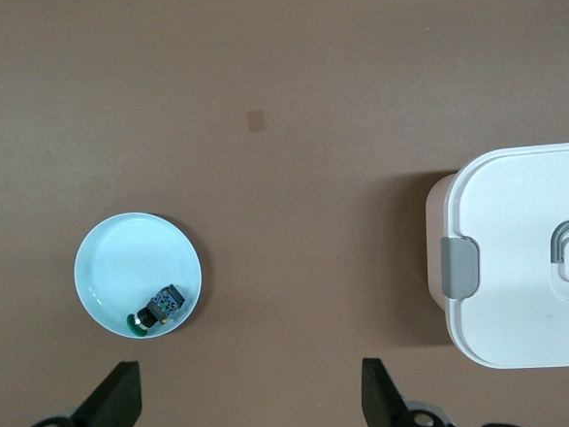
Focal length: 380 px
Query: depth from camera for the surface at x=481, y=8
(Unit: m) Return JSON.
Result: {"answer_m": 0.517}
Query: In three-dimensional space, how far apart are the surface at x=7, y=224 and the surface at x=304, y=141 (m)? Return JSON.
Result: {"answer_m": 0.457}
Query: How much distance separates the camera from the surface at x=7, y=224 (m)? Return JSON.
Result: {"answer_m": 0.547}
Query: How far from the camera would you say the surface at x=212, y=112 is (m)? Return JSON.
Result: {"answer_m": 0.530}
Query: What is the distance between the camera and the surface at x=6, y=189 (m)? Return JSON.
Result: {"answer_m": 0.542}
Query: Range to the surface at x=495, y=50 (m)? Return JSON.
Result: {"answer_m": 0.521}
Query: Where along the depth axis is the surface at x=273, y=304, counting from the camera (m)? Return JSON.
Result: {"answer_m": 0.553}
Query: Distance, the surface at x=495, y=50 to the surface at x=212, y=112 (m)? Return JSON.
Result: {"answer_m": 0.397}
